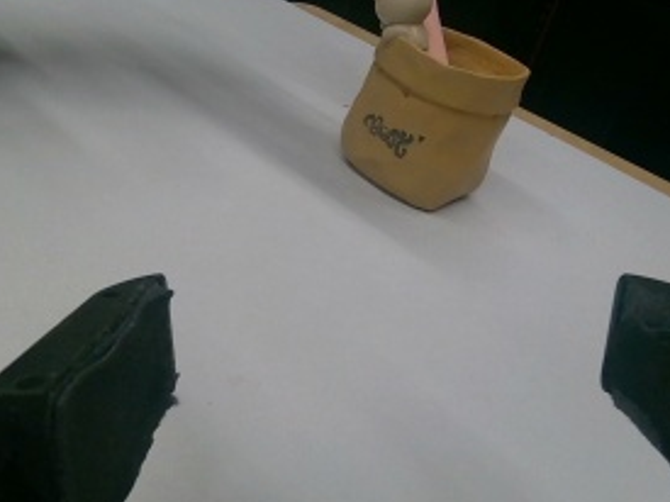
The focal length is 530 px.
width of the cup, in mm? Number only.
74
